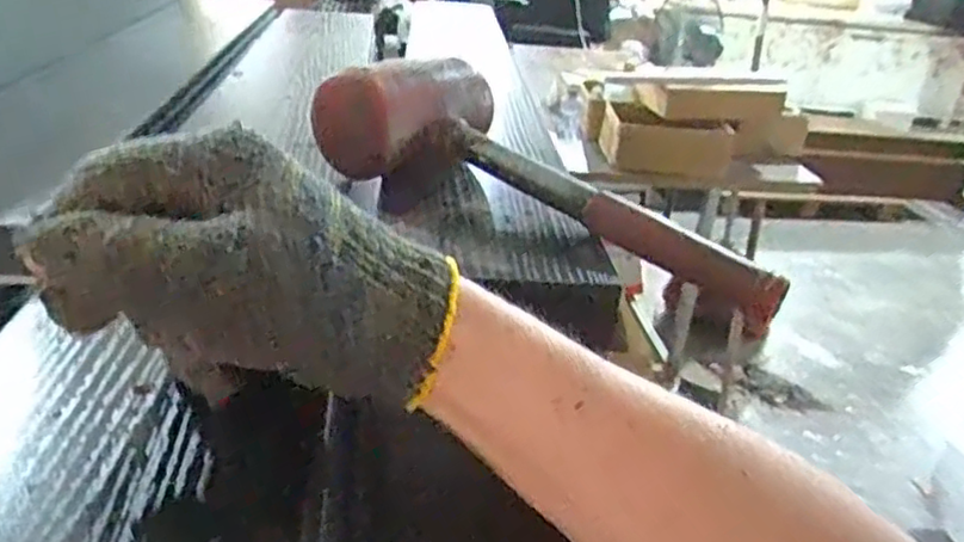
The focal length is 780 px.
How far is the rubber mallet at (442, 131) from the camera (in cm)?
44.9
